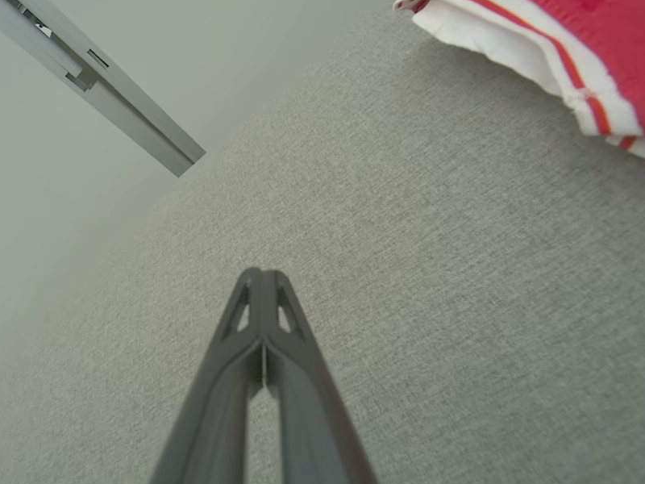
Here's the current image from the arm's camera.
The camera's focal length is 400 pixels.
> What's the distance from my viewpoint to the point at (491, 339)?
It's 15.2 centimeters away.
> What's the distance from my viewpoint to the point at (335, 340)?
It's 18.3 centimeters away.
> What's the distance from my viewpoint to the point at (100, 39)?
It's 55.7 centimeters away.
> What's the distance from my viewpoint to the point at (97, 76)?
It's 58.5 centimeters away.
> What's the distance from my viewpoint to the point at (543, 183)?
It's 17.4 centimeters away.
